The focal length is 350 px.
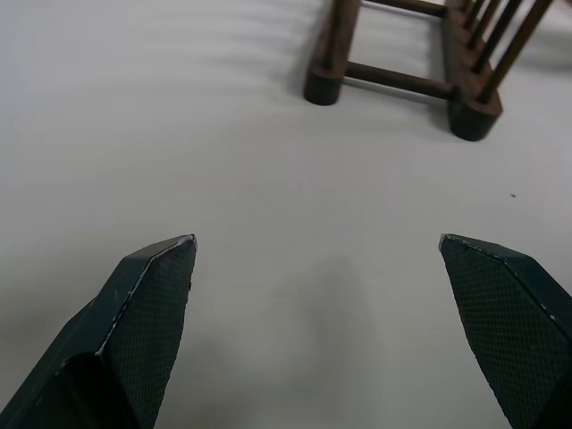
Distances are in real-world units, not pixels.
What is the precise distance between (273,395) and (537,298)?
7.4 cm

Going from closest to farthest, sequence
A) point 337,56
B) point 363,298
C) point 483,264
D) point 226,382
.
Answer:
point 483,264 → point 226,382 → point 363,298 → point 337,56

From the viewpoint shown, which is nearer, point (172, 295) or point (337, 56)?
point (172, 295)

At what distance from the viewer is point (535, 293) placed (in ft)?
0.22

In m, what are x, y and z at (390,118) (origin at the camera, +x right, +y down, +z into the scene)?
(0.061, -0.058, 0.208)

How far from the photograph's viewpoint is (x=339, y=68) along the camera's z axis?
209 mm

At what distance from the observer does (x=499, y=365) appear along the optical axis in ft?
0.25

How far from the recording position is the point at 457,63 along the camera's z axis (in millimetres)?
233

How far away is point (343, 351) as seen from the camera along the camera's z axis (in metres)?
0.12

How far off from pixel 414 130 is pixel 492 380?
0.15m

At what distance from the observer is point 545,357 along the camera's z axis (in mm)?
62

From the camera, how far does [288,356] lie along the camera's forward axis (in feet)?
0.37

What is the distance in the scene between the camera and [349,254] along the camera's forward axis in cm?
14.1

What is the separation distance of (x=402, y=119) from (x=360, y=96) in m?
0.03

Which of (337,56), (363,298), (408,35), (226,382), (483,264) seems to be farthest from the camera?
(408,35)

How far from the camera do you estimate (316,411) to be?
10.4 centimetres

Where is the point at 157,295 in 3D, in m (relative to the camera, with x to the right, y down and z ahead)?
(-0.027, 0.017, 0.074)

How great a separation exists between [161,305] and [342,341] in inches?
2.63

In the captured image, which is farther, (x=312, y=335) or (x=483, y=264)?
(x=312, y=335)

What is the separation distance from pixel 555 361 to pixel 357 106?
0.18 meters

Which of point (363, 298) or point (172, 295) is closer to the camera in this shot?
point (172, 295)

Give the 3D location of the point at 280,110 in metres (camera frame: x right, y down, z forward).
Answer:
(-0.003, -0.060, 0.199)

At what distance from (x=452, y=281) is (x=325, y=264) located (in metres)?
0.05
